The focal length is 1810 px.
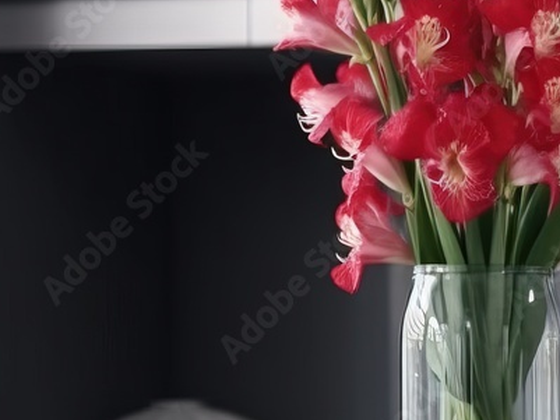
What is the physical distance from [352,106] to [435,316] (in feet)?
0.41

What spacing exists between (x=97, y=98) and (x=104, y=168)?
104 mm

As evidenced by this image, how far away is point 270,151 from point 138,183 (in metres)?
0.21

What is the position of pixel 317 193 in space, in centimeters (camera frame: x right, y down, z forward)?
(6, -3, 277)

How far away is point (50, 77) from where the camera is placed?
257cm

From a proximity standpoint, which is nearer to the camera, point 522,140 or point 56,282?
point 522,140

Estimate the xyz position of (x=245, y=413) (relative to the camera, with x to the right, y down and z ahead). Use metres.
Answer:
(-0.05, 0.32, 2.81)

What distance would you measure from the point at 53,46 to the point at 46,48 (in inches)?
0.4

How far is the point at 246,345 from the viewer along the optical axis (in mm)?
2803

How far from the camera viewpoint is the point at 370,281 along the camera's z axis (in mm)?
2744

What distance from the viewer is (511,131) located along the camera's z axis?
37.3 inches

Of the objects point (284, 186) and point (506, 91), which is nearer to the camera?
point (506, 91)

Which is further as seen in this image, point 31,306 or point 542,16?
point 31,306

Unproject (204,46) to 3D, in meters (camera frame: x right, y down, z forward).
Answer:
(-0.10, -0.21, 2.38)

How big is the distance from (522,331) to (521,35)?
16cm

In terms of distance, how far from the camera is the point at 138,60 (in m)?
2.49

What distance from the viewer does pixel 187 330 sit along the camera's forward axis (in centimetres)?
283

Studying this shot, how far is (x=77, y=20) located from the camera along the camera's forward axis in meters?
2.42

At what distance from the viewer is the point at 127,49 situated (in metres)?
2.41

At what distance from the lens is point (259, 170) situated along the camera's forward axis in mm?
2806

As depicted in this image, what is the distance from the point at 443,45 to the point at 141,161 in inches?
73.4
